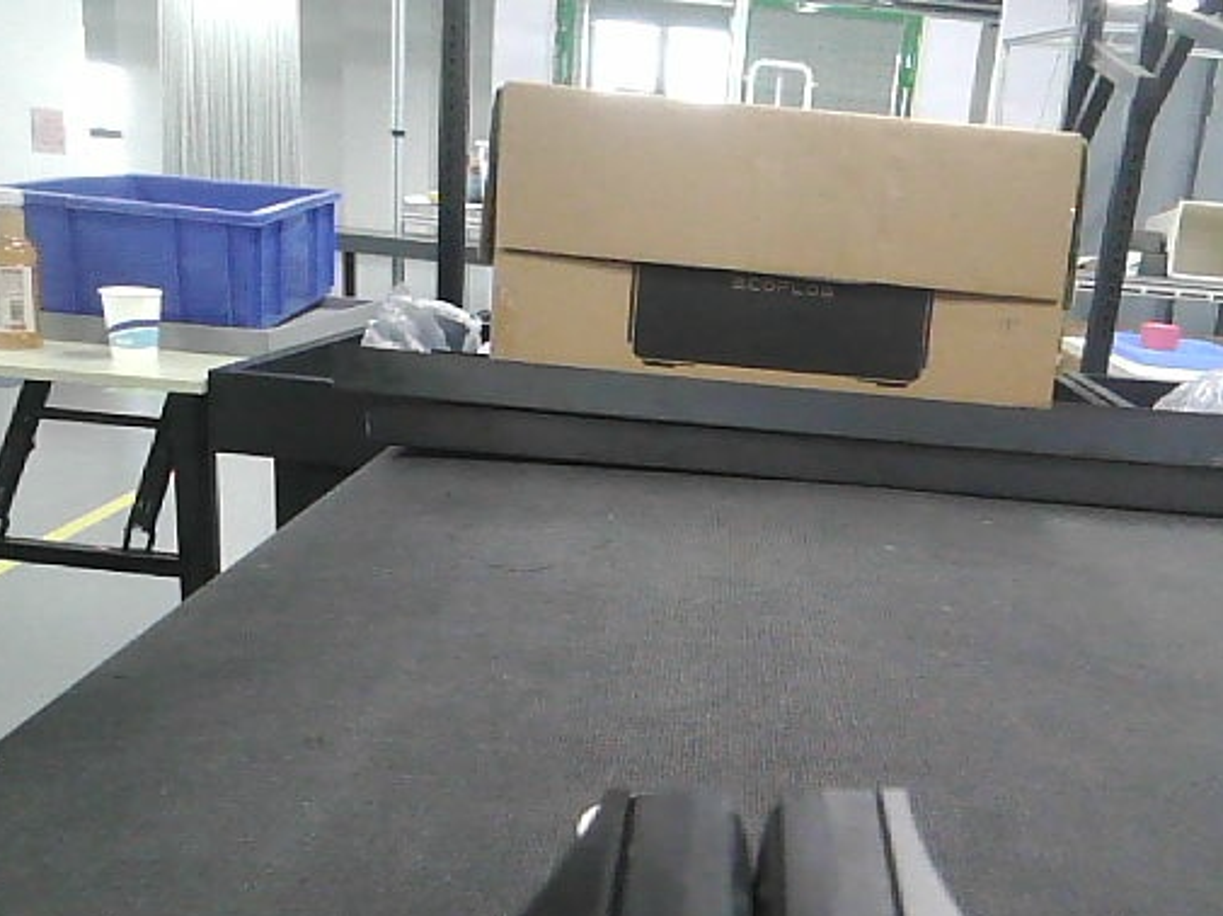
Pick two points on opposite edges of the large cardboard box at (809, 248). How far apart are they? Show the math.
Physical size ≈ 44.7 cm
Endpoints: (496, 219), (1068, 273)
Size in pixels = √((1068 - 496)² + (273 - 219)²) = 575 px
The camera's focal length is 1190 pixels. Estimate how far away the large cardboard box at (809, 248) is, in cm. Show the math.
Distance from the camera = focal length · physical size / size in pixels = 1190 · 44.7 / 575 = 92.5 cm
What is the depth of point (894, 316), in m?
0.945
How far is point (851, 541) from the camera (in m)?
0.802
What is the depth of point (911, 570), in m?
0.755
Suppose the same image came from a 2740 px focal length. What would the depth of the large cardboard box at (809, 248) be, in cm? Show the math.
Distance from the camera = focal length · physical size / size in pixels = 2740 · 44.7 / 575 = 213.0 cm
